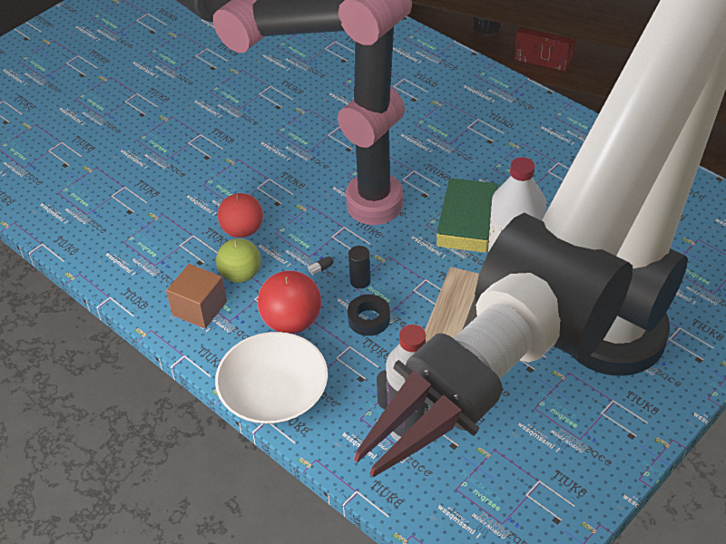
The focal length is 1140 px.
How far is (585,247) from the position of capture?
1066mm

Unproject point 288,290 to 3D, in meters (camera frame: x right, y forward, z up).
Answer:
(-0.097, 1.477, -0.024)

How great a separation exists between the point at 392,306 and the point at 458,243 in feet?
0.459

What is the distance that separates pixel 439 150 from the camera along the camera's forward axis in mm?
1754

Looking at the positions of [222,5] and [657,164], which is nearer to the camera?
[657,164]

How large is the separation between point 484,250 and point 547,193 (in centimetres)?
15.4

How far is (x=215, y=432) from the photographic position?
2.492m

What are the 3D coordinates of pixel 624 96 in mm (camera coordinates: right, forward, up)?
(253, 1107, 170)

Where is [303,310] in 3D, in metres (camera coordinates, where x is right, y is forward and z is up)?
(-0.077, 1.478, -0.050)

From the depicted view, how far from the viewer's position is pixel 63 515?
2370 millimetres

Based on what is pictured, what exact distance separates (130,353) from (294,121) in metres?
1.031

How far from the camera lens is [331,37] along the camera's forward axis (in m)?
1.951

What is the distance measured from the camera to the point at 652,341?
4.773ft

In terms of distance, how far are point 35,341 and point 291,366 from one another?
1371 millimetres

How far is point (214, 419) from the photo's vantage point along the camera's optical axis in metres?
2.515

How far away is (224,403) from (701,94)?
2.189 ft

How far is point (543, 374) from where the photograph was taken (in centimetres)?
147.0

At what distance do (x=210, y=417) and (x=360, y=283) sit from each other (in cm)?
105.4

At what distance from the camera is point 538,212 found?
1.451 m
